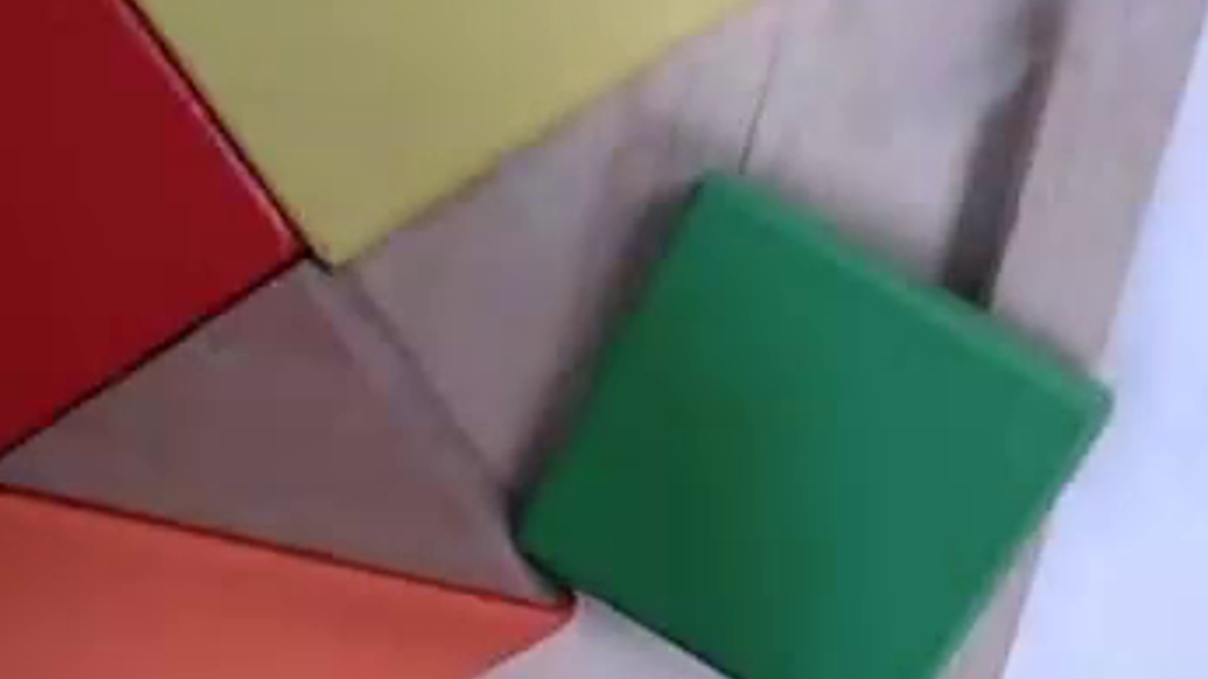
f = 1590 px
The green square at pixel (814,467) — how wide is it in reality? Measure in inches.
1.6 inches
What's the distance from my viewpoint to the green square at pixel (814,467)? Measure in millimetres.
134 millimetres
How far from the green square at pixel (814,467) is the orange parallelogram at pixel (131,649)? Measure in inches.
2.5 inches
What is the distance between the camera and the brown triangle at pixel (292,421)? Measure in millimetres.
134 millimetres
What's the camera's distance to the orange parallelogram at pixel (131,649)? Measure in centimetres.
14.2 centimetres
